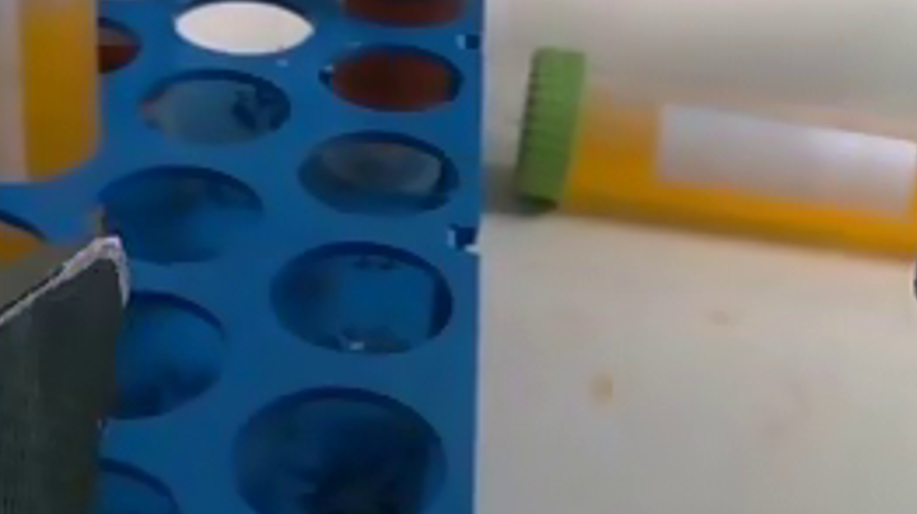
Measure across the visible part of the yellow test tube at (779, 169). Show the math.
True size ≈ 2.7 cm
Edge pixels: (768, 234), (790, 114)
Size in the image = sqrt((790 - 768)^2 + (234 - 114)^2) = 122 px
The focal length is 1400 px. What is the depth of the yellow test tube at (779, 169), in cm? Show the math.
Depth = focal length * true size / size in the image = 1400 * 2.7 / 122 = 31.0 cm
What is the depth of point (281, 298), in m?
0.210
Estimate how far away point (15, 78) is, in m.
0.218
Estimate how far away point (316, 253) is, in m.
0.218
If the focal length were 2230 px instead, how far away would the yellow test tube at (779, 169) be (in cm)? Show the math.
Depth = focal length * true size / size in the image = 2230 * 2.7 / 122 = 49.4 cm
